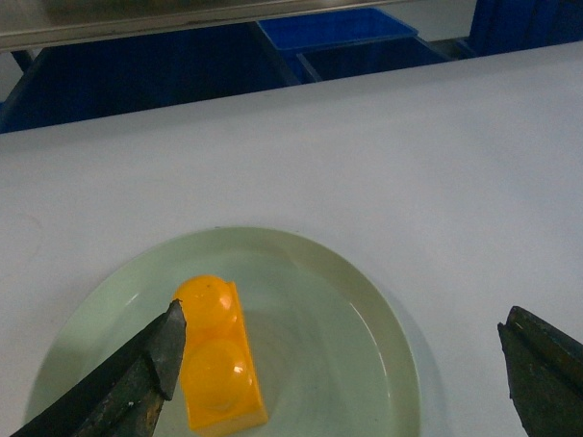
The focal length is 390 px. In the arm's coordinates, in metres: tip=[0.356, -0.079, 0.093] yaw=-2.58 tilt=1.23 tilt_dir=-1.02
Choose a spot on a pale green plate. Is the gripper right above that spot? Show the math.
Pale green plate: pixel (375, 328)
Spot straight below the gripper: (327, 435)
Gap right in the image ≈ 0.028 m
Gap up in the image ≈ 0.051 m
Image right, in the arm's axes = (cos(yaw), sin(yaw)) = (cos(-2.58), sin(-2.58)) = (-0.846, -0.533)
Image up, in the arm's axes = (-sin(yaw), cos(yaw)) = (0.533, -0.846)
Move = gap right × image right + gap up × image up = 0.028 × (-0.846, -0.533) + 0.051 × (0.533, -0.846) = (0.003, -0.058) m
New position = tip + move = (0.356, -0.079) + (0.003, -0.058) = (0.359, -0.137) m
Distance to move = √(0.003² + (-0.058)²) = 0.058 m
Lined up (within 0.02 m)? 0.058 ≥ 0.02, so no
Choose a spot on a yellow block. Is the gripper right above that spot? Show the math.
Yellow block: pixel (216, 359)
Spot straight below the gripper: (327, 435)
Gap right in the image ≈ -0.045 m
Gap up in the image ≈ 0.017 m
Image right, in the arm's axes = (cos(yaw), sin(yaw)) = (cos(-2.58), sin(-2.58)) = (-0.846, -0.533)
Image up, in the arm's axes = (-sin(yaw), cos(yaw)) = (0.533, -0.846)
Move = gap right × image right + gap up × image up = -0.045 × (-0.846, -0.533) + 0.017 × (0.533, -0.846) = (0.047, 0.010) m
New position = tip + move = (0.356, -0.079) + (0.047, 0.010) = (0.403, -0.069) m
Distance to move = √(0.047² + 0.010²) = 0.048 m
Lined up (within 0.02 m)? 0.048 ≥ 0.02, so no
